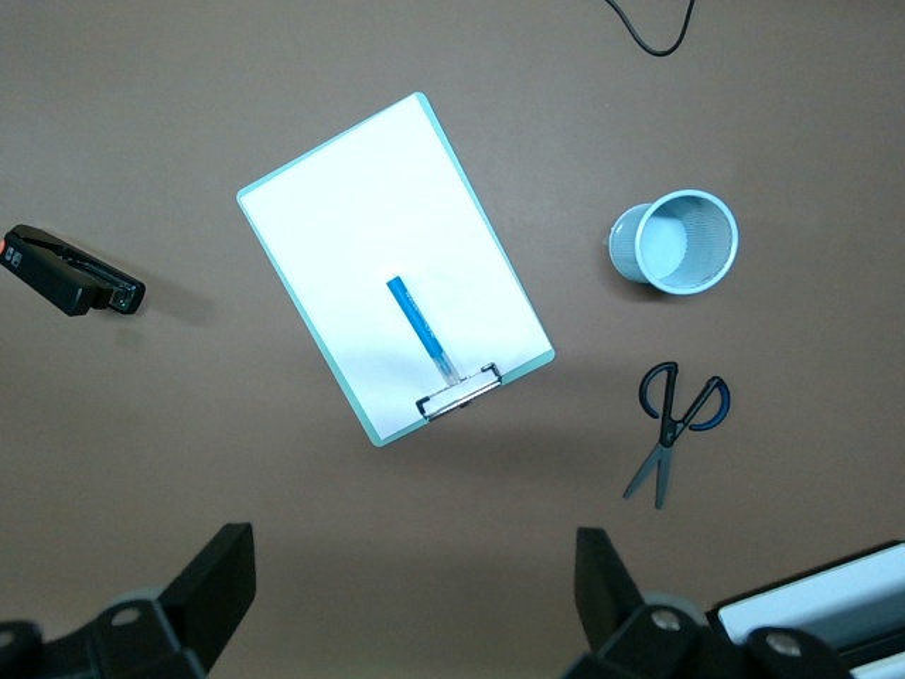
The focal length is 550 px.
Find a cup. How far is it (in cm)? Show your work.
Position in the image: (673, 244)
Edge pixels: (608, 241), (737, 241)
Size in the image = 737 - 608 = 129 px
True size ≈ 11.9 cm
Distance = focal length · true size / size in the image = 550 · 11.9 / 129 = 50.7 cm
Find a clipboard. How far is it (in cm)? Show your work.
Position in the image: (378, 205)
Edge pixels: (327, 141), (467, 402)
Size in the image = √((467 - 327)² + (402 - 141)²) = 296 px
True size ≈ 30.7 cm
Distance = focal length · true size / size in the image = 550 · 30.7 / 296 = 57.0 cm
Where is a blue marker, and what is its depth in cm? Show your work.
Position in the image: (398, 286)
Edge pixels: (392, 279), (455, 384)
Size in the image = √((455 - 392)² + (384 - 279)²) = 122 px
True size ≈ 13.0 cm
Distance = focal length · true size / size in the image = 550 · 13.0 / 122 = 58.6 cm
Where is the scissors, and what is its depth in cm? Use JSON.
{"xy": [670, 427], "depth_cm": 58.6}
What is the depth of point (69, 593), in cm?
63.4
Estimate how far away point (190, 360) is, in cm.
59.4
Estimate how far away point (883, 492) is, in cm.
59.3
